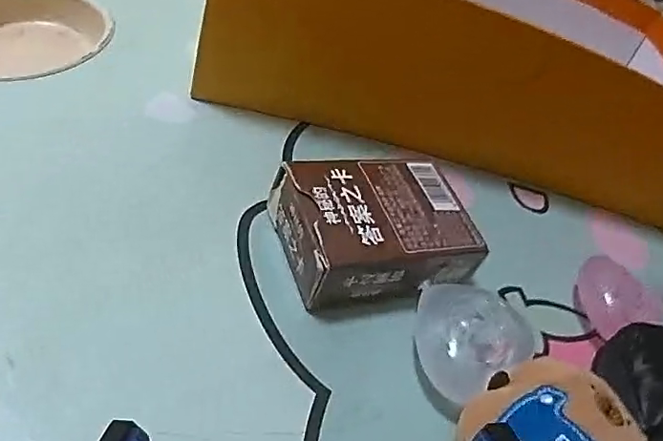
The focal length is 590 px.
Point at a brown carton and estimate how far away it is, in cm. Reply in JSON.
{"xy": [377, 236], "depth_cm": 15.8}
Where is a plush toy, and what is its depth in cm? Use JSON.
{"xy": [559, 436], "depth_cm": 12.0}
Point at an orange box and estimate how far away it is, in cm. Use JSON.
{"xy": [463, 93], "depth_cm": 19.7}
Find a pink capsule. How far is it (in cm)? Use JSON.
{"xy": [611, 298], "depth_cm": 18.5}
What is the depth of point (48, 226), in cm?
15.7
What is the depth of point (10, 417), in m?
0.121
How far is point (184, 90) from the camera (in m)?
0.211
